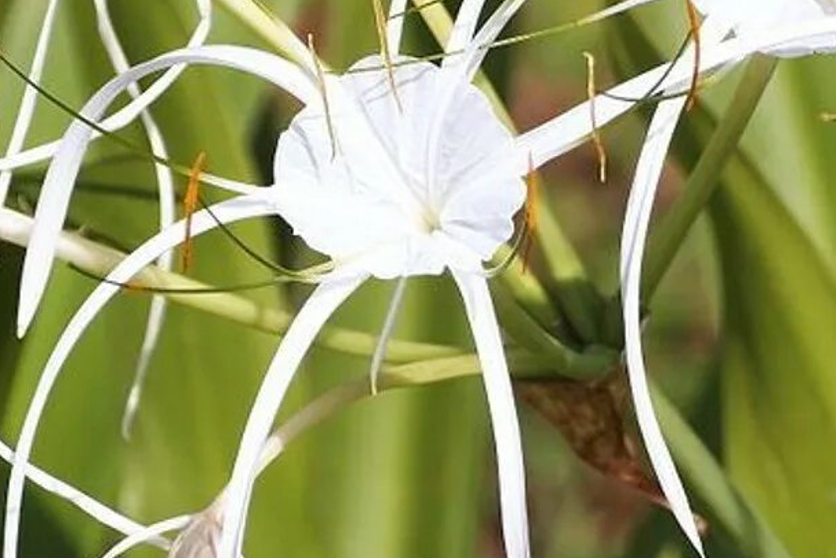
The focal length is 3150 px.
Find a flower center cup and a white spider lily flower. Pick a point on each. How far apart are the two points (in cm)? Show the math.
Flower center cup: at (400, 173), depth ≈ 62.3 cm
White spider lily flower: at (369, 223), depth ≈ 61.8 cm
Gap across the image ≈ 1.2 cm
Depth gap = 62.3 - 61.8 = 0.5 cm
Straight-line distance = √(gap across the image² + depth gap²) = √(1.2² + 0.5²) = 1.3 cm
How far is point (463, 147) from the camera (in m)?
0.617
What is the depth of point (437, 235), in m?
0.617
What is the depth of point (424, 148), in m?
0.619
